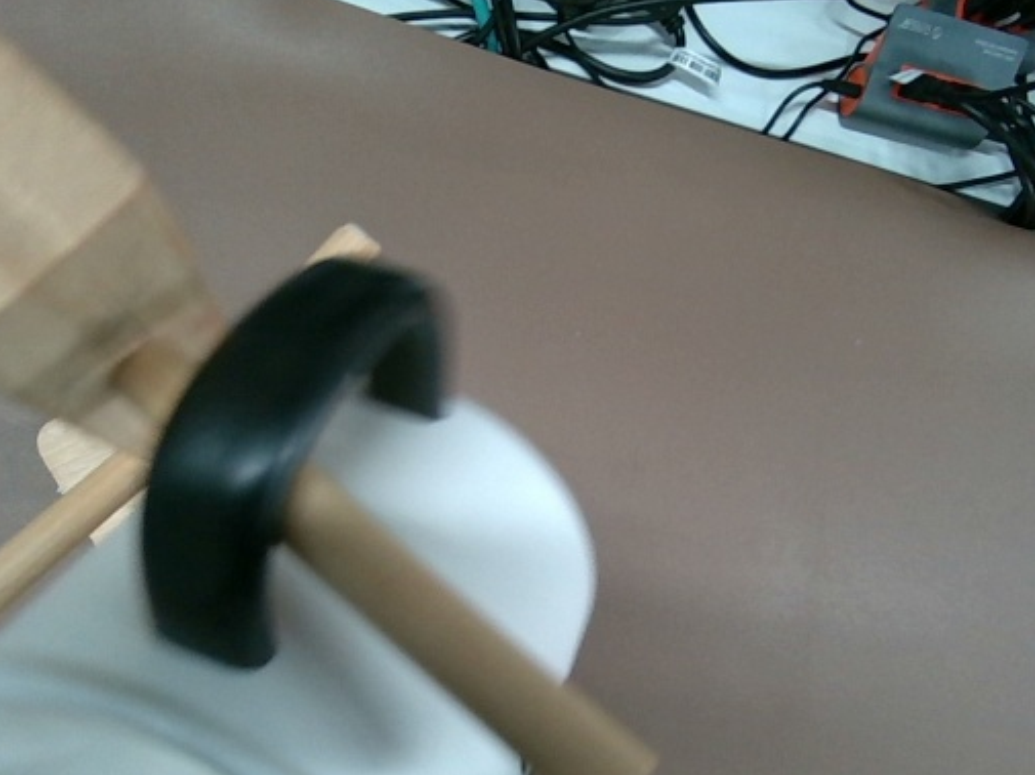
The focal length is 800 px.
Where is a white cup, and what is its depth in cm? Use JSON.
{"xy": [78, 745], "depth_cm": 13.7}
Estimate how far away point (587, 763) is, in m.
0.086
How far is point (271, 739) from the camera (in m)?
0.111
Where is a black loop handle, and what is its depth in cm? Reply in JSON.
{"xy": [347, 320], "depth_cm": 10.0}
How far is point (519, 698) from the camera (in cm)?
9.3
